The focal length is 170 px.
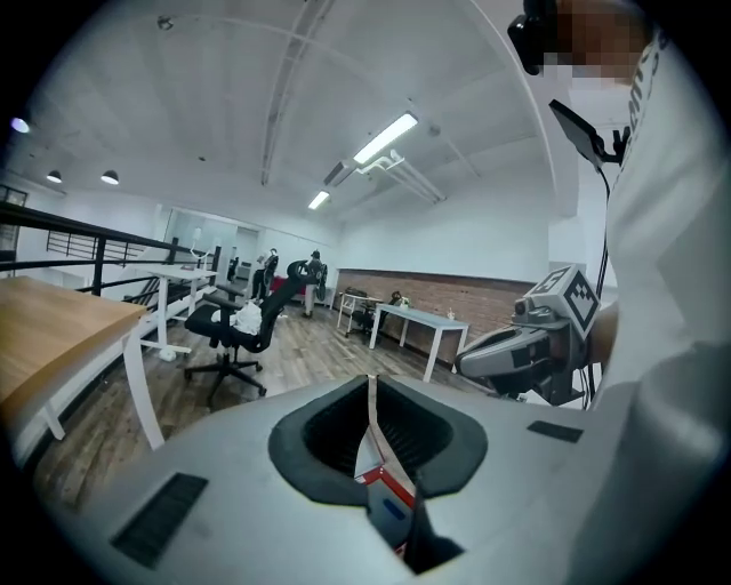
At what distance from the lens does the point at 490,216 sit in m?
2.06

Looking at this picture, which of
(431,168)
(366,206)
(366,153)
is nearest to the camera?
(366,153)

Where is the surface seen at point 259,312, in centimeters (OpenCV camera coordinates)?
(-80.0, 16.3, 114.3)

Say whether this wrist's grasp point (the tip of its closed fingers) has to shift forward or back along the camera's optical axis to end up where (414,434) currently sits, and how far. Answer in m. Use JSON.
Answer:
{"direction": "back", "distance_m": 0.040}

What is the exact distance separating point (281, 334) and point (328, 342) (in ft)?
2.43

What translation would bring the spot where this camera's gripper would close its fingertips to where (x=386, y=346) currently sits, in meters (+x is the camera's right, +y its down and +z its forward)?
(0.306, 0.940, 2.833)

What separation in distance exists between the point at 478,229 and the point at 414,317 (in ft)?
5.33

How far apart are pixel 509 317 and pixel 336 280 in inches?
198.01

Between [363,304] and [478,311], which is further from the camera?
[363,304]

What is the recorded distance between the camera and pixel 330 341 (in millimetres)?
2688

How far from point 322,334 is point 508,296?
2.91 meters

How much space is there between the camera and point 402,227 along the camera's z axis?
344.7 cm

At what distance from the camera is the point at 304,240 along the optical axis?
5.11 metres

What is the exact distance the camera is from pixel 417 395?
0.08m

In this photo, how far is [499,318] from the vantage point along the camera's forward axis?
1907 mm

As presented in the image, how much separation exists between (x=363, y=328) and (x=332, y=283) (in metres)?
2.90

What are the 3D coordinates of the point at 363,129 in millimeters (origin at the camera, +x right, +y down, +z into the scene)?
(-78, -2520, 2124)

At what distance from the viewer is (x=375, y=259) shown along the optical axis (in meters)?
4.08

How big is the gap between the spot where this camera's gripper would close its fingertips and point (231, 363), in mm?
1433

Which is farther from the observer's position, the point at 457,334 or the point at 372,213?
the point at 372,213

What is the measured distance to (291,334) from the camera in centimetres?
258.5

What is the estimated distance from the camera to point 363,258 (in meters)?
4.45

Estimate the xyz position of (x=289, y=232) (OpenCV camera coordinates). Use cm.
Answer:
(-239.7, -175.7, 482.2)

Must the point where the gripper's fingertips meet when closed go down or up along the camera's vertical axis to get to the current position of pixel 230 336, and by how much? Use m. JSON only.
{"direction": "down", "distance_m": 0.230}

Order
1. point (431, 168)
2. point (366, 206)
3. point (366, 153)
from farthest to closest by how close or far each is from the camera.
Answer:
point (366, 206)
point (431, 168)
point (366, 153)

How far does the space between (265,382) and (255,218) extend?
4.76 meters

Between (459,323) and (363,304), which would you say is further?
(363,304)
